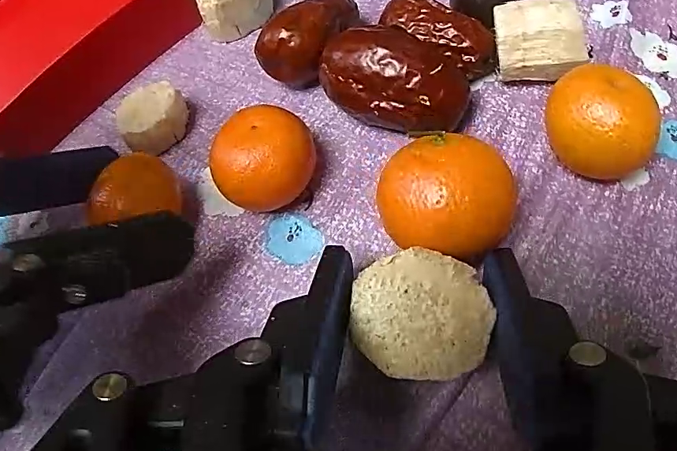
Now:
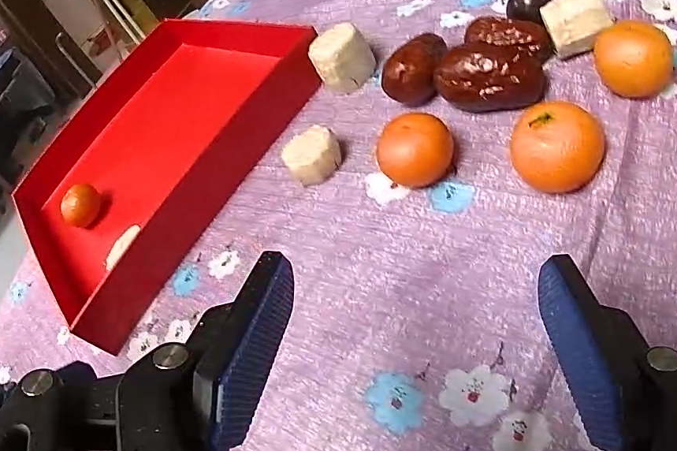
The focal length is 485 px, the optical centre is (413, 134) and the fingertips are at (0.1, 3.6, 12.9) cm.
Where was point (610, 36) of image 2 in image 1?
[577, 82]
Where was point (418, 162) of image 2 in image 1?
[258, 180]
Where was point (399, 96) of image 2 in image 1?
[272, 71]
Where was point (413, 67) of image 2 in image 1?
[298, 38]
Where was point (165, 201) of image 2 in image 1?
out of view
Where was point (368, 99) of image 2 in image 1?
[244, 58]
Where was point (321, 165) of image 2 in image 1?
[153, 138]
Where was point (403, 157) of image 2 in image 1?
[239, 167]
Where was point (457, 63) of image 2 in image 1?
[353, 53]
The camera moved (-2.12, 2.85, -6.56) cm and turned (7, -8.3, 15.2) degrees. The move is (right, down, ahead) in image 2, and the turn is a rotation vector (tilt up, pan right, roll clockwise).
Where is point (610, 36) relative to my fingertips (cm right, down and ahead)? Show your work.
In image 1: (577, 82)
Lens distortion: too large to triangulate
Estimated depth ~ 19.4 cm
Right of the camera ~ 8.5 cm
Down from the camera ~ -4.2 cm
From the fingertips = (right, down, depth) - fingertips = (8.5, -4.2, 19.4) - (0.1, 3.6, 12.9) = (8.4, -7.8, 6.5) cm
Would the fingertips close on that exact spot? no
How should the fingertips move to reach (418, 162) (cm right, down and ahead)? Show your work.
In image 1: (258, 180)
Lens distortion: small
With the camera's turn undone = (258, 180) rotated by (-7, 8.3, -15.2) degrees = (354, 268)
Parallax in y = 268 - 162 = 106 px
Pixels from centre = 268 - 134 = 134 px
Depth = (focal length * move down - pixels from centre * move ahead) / parallax = (485 * 2.85 - 134 * (-6.56)) / 106 = (1382.25 - (-879.04)) / 106 = 2261.29 / 106 = 21.3 cm
Right of the camera = (x - centre x) * depth / focal length = (418 - 413) * 21.3 / 485 = 0.2 cm
Down from the camera = (y - centre y) * depth / focal length = (162 - 134) * 21.3 / 485 = 1.2 cm
From the fingertips = (right, down, depth) - fingertips = (0.2, 1.2, 21.3) - (0.1, 3.6, 12.9) = (0.1, -2.4, 8.4) cm
Would the fingertips close on that exact spot? no
